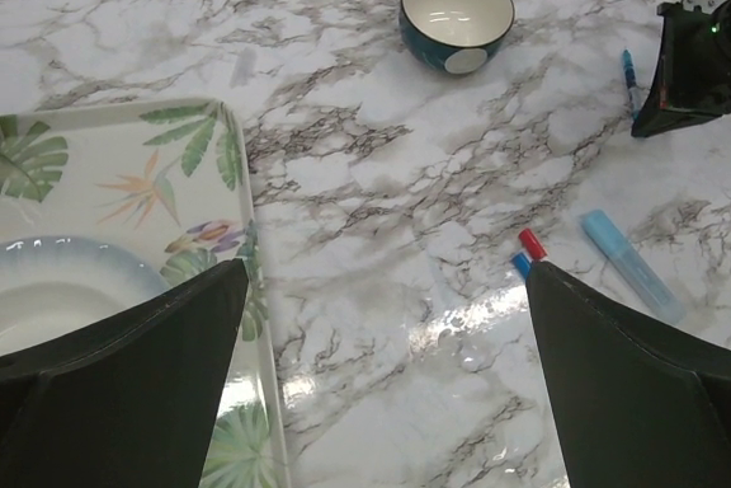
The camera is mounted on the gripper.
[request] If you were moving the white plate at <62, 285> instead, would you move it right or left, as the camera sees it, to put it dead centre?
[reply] right
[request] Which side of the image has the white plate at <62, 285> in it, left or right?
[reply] left
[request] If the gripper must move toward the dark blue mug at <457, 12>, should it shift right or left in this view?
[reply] right
